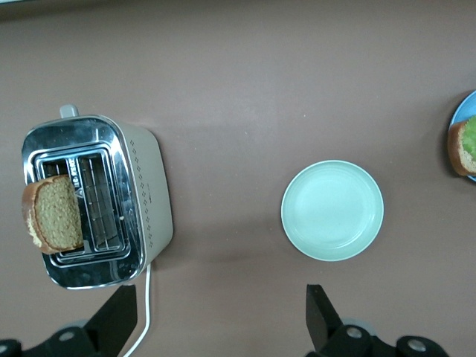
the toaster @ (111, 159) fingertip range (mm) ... 308
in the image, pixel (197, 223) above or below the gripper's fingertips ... above
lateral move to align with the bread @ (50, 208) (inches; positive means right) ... -9.7
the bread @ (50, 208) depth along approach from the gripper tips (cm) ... 22.2
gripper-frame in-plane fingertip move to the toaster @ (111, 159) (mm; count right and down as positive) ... [-171, -72]
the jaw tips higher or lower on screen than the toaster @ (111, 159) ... lower
